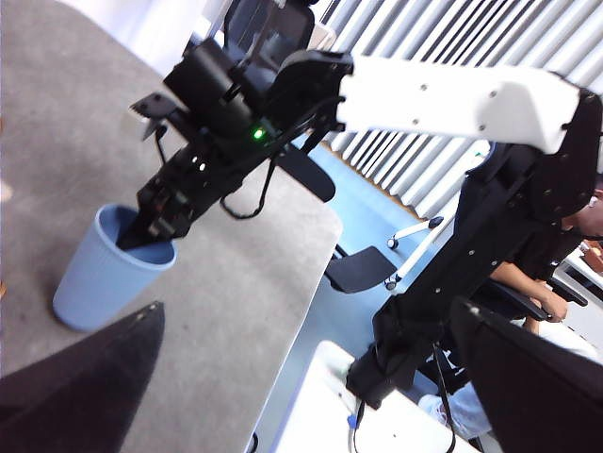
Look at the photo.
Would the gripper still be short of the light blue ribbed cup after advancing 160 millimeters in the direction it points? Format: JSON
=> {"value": true}
